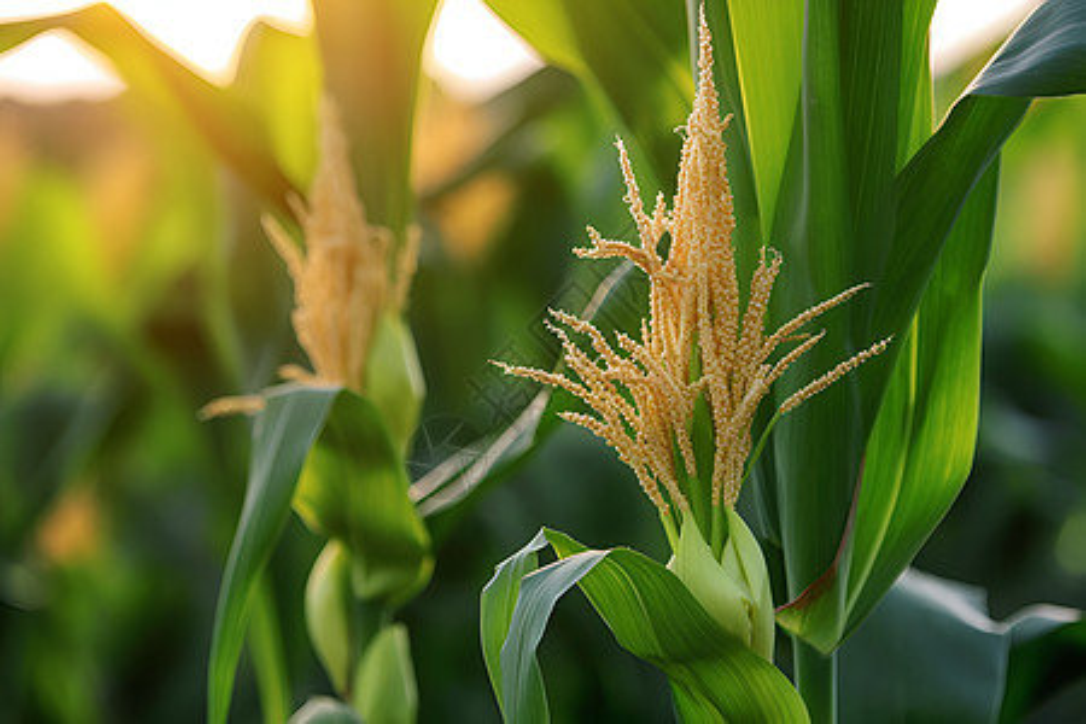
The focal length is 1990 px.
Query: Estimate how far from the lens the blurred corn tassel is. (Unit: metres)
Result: 1.30
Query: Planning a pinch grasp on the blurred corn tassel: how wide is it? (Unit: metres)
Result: 0.16
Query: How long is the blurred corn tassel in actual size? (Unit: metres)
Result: 0.23
